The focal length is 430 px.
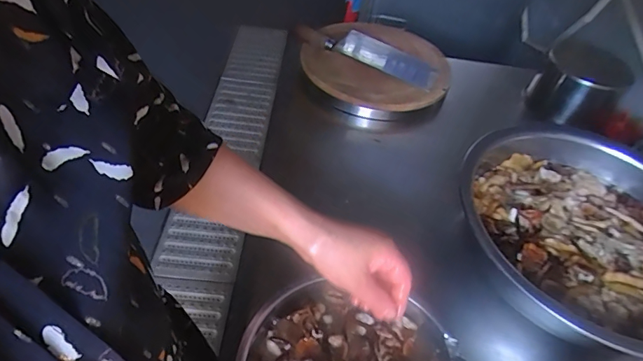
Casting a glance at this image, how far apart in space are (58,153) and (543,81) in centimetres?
105.9

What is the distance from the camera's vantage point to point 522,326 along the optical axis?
0.596 metres

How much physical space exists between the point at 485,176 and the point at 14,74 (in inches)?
26.59

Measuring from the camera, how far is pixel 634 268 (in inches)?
24.39

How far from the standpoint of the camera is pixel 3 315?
0.159 metres

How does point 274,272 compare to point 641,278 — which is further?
point 274,272

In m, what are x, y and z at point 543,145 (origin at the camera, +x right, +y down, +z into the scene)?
(0.391, -0.061, 0.752)

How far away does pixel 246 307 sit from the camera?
54.53 inches

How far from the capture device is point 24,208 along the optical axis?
170mm

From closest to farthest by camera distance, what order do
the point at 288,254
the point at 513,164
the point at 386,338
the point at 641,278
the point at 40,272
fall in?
1. the point at 40,272
2. the point at 386,338
3. the point at 641,278
4. the point at 513,164
5. the point at 288,254

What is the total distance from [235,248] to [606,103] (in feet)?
3.892

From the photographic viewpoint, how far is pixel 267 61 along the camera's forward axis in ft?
7.809

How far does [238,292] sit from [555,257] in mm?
1056

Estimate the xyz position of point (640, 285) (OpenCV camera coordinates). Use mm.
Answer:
(448, 147, 600)

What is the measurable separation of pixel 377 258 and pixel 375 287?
29 millimetres

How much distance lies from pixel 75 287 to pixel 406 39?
989 millimetres

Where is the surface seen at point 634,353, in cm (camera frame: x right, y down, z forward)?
(34.5, 19.1, 47.0)

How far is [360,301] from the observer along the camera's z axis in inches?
16.55

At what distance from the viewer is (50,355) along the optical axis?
16.8cm

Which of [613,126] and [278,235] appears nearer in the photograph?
[278,235]

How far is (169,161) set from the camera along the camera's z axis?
14.80 inches

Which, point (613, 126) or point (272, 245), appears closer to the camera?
point (613, 126)

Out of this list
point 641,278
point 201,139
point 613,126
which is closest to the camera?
point 201,139
